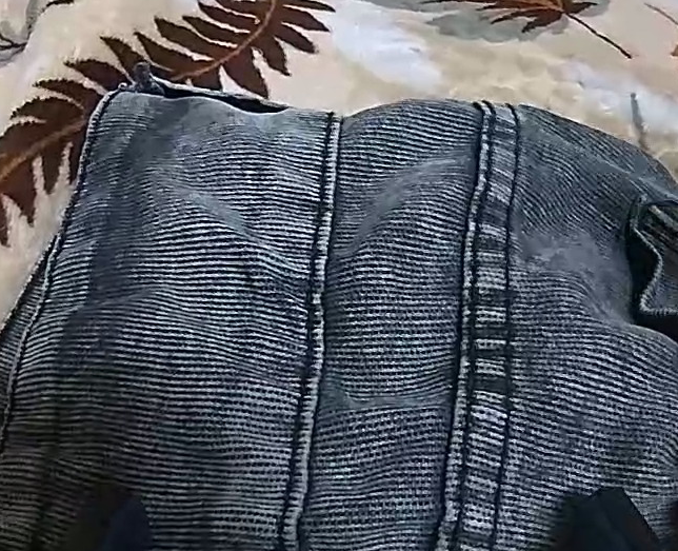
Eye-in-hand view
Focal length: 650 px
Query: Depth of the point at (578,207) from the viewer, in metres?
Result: 0.152 m
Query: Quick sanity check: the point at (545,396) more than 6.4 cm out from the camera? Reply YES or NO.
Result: YES
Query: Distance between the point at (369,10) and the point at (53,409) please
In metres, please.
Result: 0.234 m
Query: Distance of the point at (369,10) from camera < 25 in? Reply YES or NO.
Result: YES
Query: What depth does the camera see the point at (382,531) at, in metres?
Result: 0.099 m
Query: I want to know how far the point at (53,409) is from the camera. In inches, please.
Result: 4.6 in
